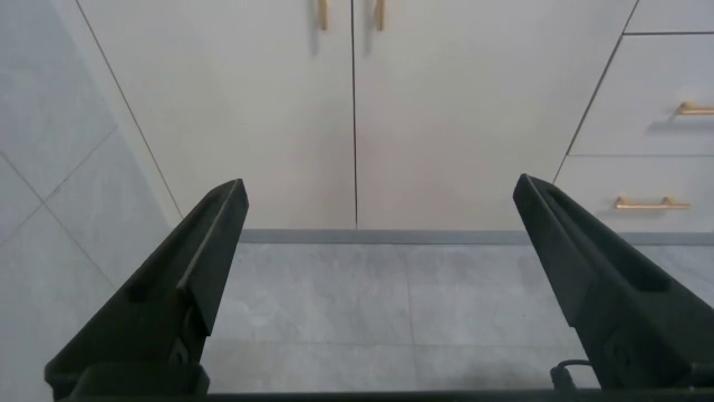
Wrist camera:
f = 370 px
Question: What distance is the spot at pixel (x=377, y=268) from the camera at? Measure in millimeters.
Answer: 929 millimeters

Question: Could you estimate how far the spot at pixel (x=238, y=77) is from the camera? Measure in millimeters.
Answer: 596 millimeters

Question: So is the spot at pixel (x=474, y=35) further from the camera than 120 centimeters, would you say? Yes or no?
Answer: no

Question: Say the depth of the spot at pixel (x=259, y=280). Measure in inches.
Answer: 35.3 inches

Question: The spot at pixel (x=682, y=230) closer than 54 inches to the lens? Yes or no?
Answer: yes

